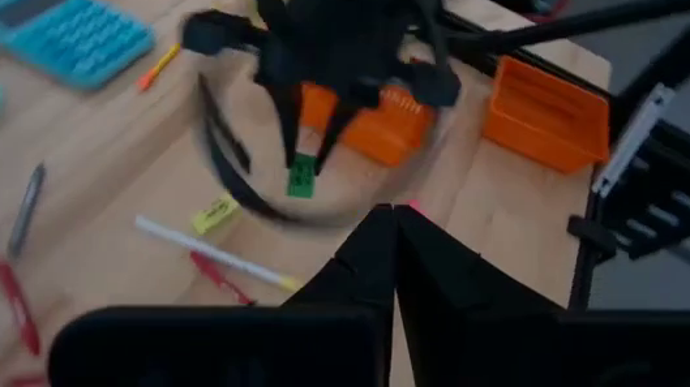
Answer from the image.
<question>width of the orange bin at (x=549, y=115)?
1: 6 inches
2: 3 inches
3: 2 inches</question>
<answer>1</answer>
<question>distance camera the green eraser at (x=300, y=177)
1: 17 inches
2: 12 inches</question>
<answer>2</answer>
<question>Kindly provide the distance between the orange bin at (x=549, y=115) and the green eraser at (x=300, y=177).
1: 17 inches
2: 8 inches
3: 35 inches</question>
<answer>1</answer>
